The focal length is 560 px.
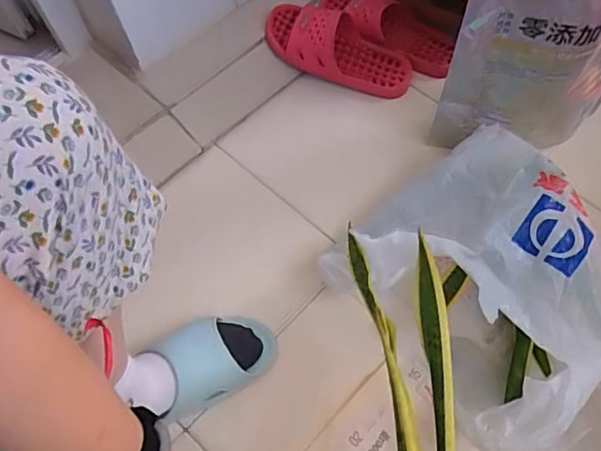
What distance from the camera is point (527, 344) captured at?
661 mm

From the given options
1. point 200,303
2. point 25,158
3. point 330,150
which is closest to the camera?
point 25,158

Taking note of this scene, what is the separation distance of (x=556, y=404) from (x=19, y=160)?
50.2 cm

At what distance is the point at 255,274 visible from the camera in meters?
0.772

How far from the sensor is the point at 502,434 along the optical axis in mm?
544

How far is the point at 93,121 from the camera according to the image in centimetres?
36.3

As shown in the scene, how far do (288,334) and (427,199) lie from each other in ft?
0.826

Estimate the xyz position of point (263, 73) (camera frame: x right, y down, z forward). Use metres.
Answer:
(-0.059, -0.246, 0.898)

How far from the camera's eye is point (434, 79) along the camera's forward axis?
2.942 feet

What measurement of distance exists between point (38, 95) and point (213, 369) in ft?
1.351

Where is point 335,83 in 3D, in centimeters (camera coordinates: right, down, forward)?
(5.7, -22.9, 88.4)

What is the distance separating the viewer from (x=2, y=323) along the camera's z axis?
0.321 metres

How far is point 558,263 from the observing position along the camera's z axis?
0.616m

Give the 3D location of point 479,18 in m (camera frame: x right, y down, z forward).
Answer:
(0.207, -0.241, 0.624)

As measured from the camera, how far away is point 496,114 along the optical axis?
2.457ft

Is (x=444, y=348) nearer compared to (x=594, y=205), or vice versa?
(x=444, y=348)

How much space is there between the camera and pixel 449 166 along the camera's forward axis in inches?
28.59

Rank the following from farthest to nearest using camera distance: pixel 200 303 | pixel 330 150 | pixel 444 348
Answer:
1. pixel 330 150
2. pixel 200 303
3. pixel 444 348

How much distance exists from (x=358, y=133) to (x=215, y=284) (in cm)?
32.4

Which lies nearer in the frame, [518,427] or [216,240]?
[518,427]

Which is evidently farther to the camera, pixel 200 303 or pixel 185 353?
pixel 200 303

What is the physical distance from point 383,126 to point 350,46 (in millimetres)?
144
